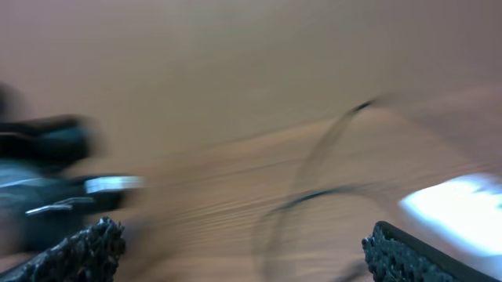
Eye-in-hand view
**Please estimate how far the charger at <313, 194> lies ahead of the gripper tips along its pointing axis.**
24.1 cm

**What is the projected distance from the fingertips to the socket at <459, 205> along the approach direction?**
14.2 cm

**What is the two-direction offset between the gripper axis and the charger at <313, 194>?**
Right 9.5 cm, down 16.2 cm

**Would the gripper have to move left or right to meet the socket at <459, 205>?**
Right

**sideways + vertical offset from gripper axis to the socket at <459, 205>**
Right 22.0 cm, down 10.2 cm

